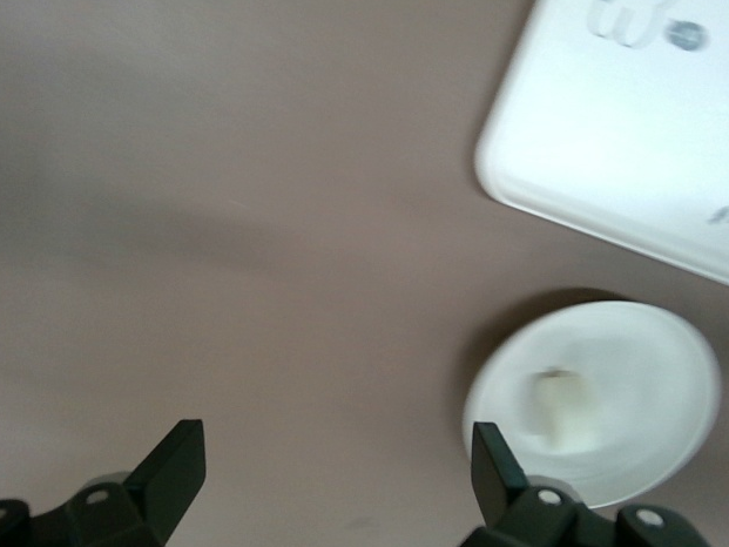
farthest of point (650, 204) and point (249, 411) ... Point (249, 411)
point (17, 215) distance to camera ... 0.330 m
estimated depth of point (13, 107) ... 0.307 m
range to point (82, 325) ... 0.359 m
